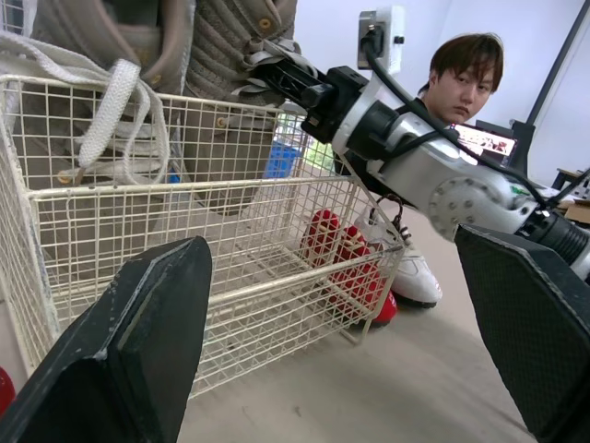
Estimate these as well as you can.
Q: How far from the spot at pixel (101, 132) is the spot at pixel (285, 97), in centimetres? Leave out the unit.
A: 14.9
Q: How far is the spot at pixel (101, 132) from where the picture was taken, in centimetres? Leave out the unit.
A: 21.1
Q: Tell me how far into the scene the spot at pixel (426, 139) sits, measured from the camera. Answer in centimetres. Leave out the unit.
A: 26.8
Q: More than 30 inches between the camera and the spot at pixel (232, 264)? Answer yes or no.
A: No.
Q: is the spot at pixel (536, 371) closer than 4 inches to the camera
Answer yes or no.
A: Yes.
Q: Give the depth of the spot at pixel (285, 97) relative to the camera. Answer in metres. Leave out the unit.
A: 0.306
